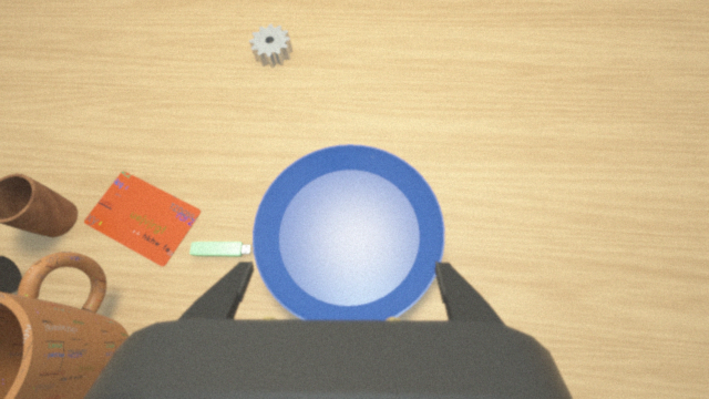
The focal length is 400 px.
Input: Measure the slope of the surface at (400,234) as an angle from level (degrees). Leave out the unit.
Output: 0
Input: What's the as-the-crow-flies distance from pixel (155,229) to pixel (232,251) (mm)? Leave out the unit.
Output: 71
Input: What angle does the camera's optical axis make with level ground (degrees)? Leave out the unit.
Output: 69
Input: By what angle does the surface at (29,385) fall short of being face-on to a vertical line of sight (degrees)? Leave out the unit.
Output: 90
